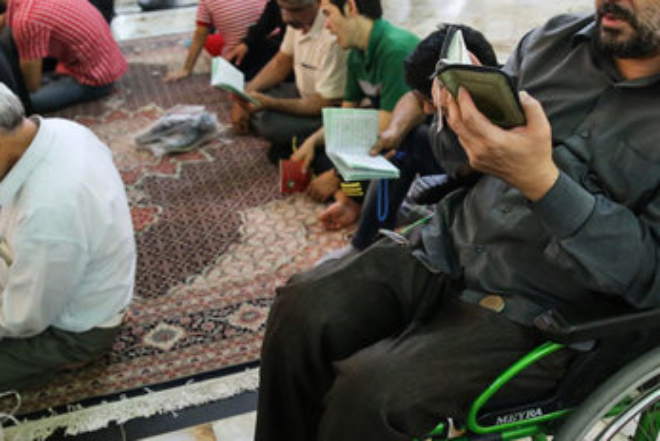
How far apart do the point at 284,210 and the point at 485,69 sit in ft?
7.63

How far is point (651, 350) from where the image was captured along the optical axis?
1.40m

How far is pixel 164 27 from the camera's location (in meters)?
6.38

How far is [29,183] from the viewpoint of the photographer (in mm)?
2108

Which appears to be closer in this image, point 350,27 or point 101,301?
point 101,301

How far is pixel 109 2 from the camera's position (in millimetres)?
5802

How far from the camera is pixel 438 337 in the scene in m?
1.50

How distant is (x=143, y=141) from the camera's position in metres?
4.18

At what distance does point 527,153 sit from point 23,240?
1396 millimetres

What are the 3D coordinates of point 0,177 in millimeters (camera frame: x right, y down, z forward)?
(-891, -116, 2146)

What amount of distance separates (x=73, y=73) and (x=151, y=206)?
64.0 inches

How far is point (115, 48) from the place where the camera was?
191 inches

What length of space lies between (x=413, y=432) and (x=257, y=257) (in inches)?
71.1

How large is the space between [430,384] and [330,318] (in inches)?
12.3

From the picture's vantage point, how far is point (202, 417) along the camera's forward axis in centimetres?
230

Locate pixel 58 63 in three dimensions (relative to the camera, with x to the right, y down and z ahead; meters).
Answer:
(-1.70, -0.98, 4.95)

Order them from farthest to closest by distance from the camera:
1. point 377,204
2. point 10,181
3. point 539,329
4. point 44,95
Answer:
point 44,95
point 377,204
point 10,181
point 539,329

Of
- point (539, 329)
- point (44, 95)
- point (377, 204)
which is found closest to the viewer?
point (539, 329)

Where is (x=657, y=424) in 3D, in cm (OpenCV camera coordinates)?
(69, 43, 164)

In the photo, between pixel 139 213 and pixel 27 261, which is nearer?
pixel 27 261

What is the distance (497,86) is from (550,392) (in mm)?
614

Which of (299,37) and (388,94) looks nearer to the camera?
(388,94)

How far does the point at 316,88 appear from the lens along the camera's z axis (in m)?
3.75
